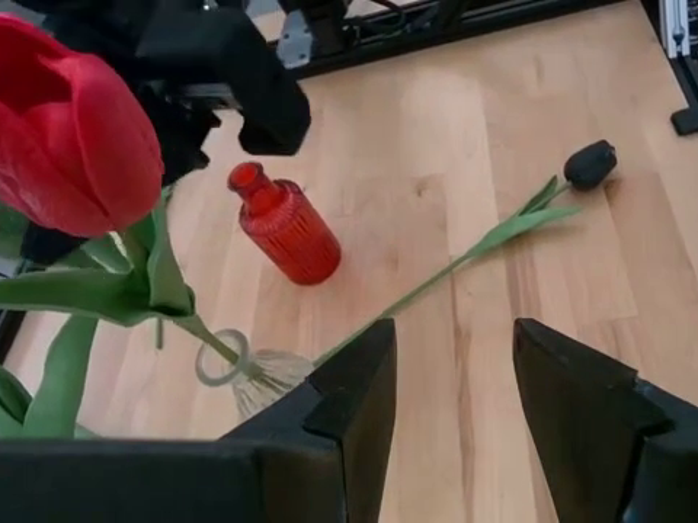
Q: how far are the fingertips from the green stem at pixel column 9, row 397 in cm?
About 17.0 cm
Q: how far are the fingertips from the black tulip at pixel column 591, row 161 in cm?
About 33.6 cm
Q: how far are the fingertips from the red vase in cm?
About 29.6 cm
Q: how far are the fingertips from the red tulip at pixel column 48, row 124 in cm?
About 8.9 cm
